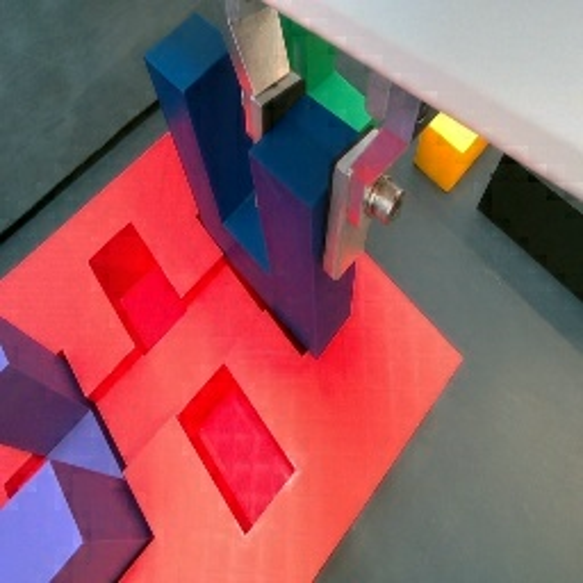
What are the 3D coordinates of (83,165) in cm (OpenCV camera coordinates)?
(-19.3, -9.3, 33.9)

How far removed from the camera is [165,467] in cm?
18.7

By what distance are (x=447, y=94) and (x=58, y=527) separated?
6.26 inches

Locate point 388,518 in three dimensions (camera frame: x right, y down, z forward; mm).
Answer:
(64, 104, 220)

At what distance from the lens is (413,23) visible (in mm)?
65

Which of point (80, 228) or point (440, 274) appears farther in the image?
point (440, 274)

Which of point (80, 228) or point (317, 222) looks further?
point (80, 228)

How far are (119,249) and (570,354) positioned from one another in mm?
320

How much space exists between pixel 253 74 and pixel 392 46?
2.78 inches

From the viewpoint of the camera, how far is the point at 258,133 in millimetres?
135

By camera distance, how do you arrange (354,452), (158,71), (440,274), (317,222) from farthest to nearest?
(440,274), (354,452), (158,71), (317,222)

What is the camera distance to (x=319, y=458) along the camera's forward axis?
18.4cm

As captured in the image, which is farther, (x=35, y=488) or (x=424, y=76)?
(x=35, y=488)

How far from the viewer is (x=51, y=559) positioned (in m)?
0.126

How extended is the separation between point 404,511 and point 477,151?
22.2cm

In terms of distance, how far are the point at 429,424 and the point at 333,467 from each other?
9.1cm

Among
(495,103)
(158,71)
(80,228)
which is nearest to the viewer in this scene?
(495,103)

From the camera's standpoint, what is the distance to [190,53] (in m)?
0.156

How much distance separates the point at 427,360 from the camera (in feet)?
0.647

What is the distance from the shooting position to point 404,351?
20.0 centimetres

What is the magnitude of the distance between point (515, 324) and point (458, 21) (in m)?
0.244

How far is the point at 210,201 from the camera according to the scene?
197mm

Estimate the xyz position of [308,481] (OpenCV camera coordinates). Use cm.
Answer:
(1.2, 7.2, 18.1)
